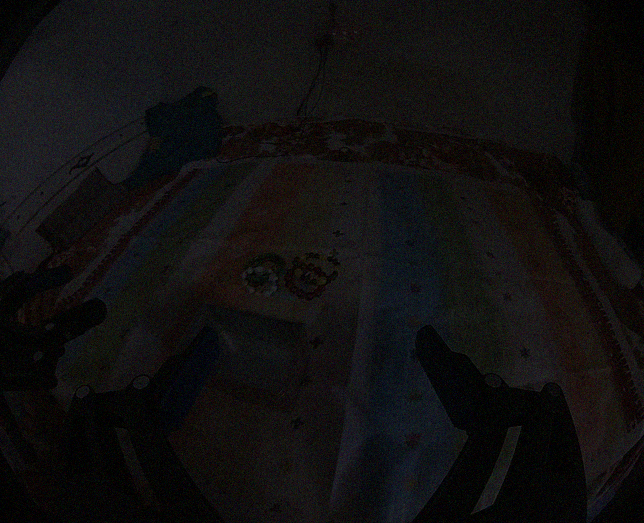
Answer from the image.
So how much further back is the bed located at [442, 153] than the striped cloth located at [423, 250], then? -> 30.5 cm
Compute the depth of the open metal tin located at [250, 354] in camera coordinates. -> 31.0 cm
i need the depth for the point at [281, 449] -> 21.5 cm
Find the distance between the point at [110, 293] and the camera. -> 38.2 cm
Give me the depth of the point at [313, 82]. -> 83.3 cm
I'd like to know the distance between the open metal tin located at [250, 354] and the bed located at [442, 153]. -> 86.8 cm
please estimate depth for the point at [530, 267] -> 40.1 cm
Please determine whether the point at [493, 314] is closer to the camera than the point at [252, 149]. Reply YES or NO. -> YES
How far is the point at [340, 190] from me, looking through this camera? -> 61.1 cm
